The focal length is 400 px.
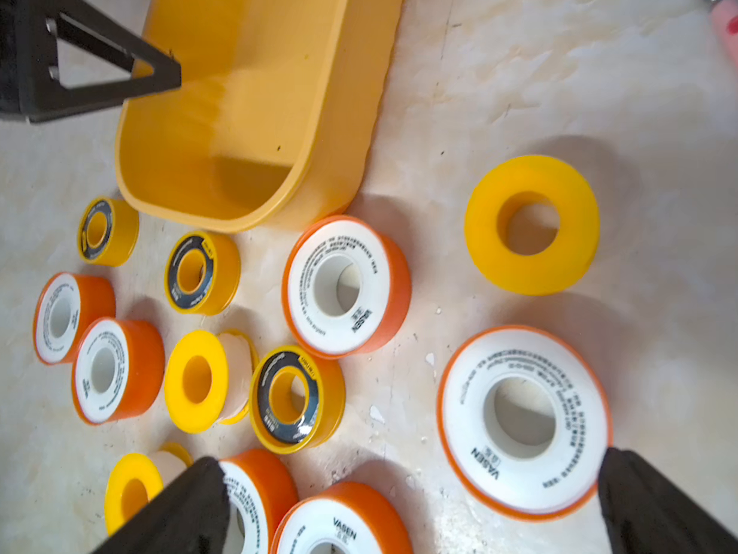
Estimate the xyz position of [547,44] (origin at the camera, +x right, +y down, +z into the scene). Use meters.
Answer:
(0.095, -0.116, 0.198)

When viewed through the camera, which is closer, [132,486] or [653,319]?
[653,319]

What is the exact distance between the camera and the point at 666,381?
159 mm

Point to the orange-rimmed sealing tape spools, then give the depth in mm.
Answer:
(523,424), 188 mm

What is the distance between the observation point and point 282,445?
23.9cm

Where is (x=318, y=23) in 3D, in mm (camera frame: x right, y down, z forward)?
(-36, -172, 288)

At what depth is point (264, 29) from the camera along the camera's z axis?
0.316m

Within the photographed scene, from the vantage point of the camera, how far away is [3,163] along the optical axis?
0.540 metres

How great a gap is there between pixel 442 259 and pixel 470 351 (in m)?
0.055

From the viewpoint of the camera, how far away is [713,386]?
0.150 metres

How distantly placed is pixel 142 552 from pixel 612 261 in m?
0.185

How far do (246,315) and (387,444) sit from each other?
0.129 metres

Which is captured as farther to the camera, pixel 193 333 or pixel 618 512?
pixel 193 333

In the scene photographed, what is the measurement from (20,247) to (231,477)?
0.403 metres

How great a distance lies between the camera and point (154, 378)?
0.321 m

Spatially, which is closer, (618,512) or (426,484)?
(618,512)

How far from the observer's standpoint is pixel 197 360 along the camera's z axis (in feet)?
0.920

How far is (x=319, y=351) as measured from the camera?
22.4cm
